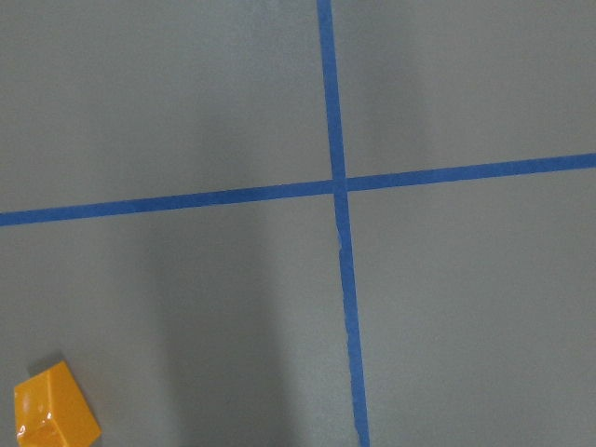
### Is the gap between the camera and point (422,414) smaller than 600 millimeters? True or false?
true

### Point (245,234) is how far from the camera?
approx. 317 millimeters

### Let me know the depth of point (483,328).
approx. 313 millimeters

